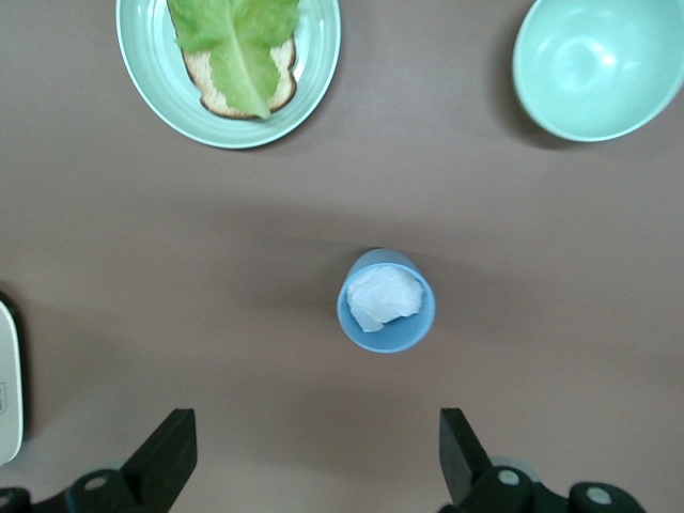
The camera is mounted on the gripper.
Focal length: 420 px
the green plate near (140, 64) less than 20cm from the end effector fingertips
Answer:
no
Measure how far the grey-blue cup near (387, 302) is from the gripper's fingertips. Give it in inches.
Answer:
~8.8in
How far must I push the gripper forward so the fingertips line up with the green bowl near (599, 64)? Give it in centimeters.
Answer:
~21.8cm
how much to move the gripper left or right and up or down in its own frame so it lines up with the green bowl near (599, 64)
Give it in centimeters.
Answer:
right 23.4cm; up 21.7cm
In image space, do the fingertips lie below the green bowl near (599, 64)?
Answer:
yes
